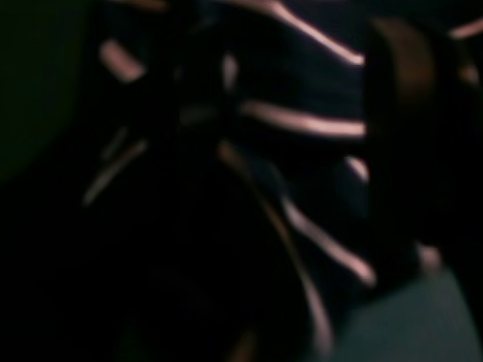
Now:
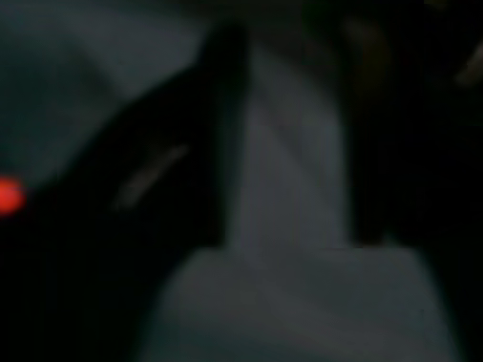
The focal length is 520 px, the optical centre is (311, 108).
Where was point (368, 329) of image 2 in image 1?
out of view
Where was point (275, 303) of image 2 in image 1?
out of view
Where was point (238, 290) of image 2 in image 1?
out of view
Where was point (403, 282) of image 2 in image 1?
out of view
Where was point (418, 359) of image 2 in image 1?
out of view
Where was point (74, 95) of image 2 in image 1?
out of view
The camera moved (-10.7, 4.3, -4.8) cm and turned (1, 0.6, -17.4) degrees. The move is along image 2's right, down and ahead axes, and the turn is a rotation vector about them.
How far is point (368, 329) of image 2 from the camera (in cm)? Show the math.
Match in image 1: out of view, so can't triangulate
Depth by eye ≈ 18.7 cm
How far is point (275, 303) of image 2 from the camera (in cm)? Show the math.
Match in image 1: out of view, so can't triangulate
Depth by eye ≈ 17.5 cm
